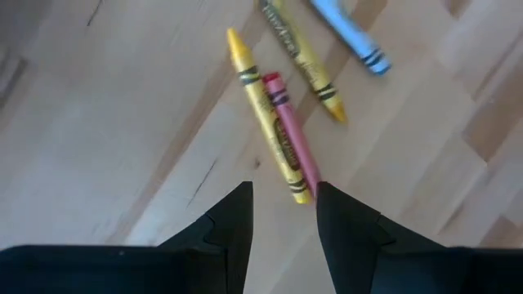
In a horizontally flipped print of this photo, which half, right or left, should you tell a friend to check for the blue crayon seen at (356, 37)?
left
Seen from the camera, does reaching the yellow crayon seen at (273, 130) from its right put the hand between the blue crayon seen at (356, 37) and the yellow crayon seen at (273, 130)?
yes
